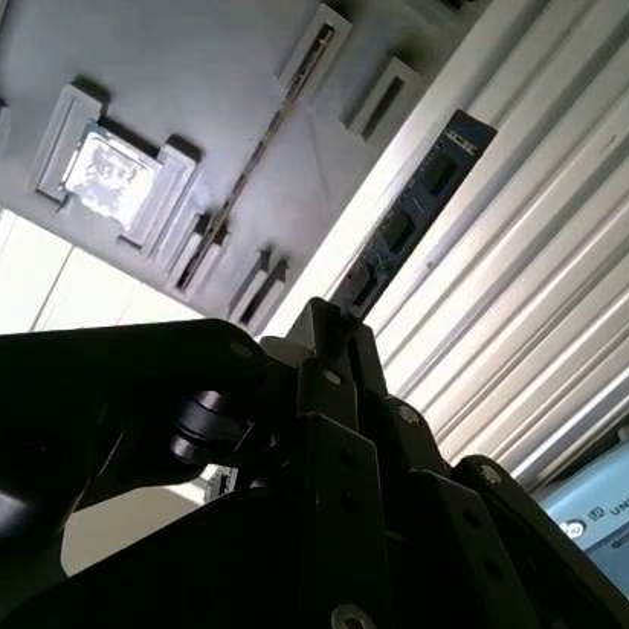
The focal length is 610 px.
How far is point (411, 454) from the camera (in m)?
0.111
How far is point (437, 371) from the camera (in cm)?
35.5
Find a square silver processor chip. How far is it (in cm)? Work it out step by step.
Location: (109, 174)
Edges: (74, 156), (147, 196)
Apparent size = √((147 - 74)² + (196 - 156)²) = 83 px
Physical size ≈ 3.7 cm
Depth = focal length · physical size / apparent size = 610 · 3.7 / 83 = 27.2 cm
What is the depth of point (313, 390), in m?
0.111
